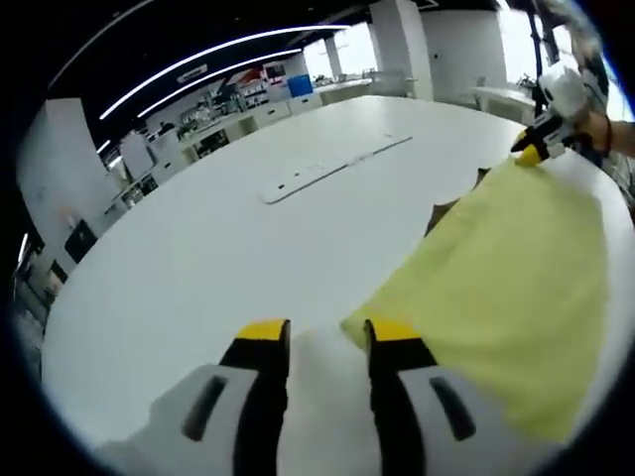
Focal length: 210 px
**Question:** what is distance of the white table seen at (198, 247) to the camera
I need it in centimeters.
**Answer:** 23.9 cm

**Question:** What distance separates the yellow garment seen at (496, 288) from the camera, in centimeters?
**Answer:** 10.9 cm

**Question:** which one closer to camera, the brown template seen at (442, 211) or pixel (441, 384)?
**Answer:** pixel (441, 384)

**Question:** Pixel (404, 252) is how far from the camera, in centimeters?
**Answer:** 16.4 cm

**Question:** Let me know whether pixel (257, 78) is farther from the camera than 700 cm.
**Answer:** no

